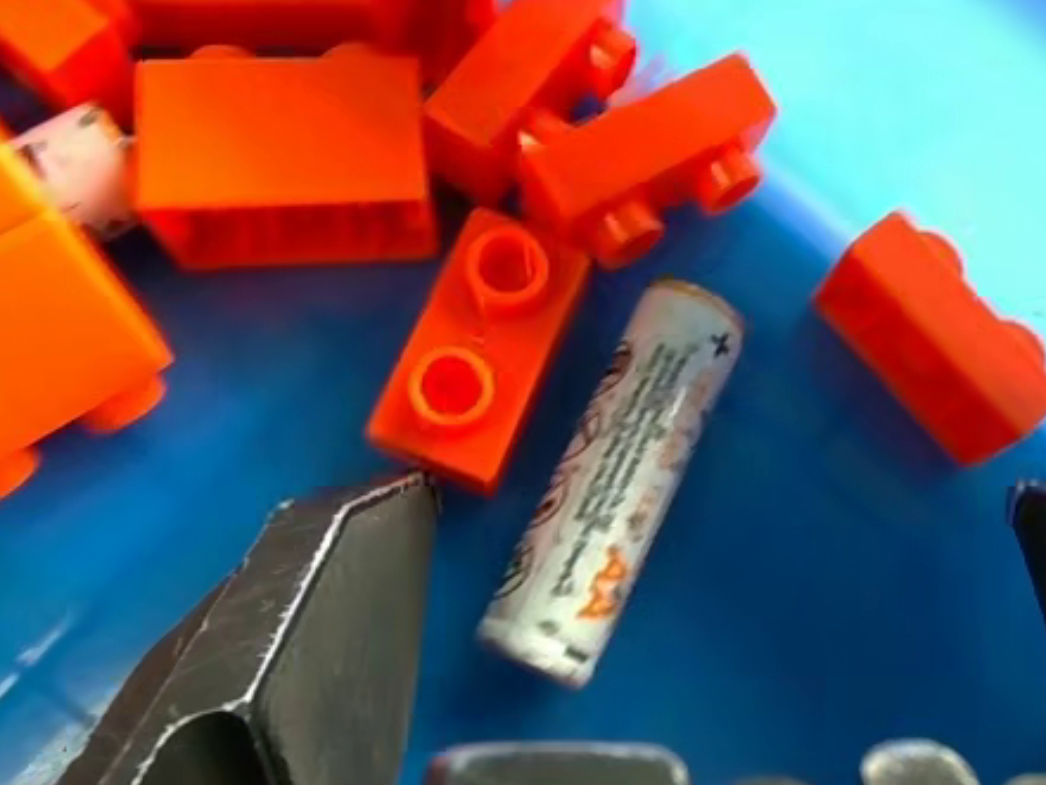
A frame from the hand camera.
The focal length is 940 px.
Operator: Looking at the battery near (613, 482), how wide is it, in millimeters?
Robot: 14 mm
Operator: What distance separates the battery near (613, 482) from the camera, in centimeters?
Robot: 11.0 cm
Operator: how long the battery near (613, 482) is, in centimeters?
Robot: 5.1 cm
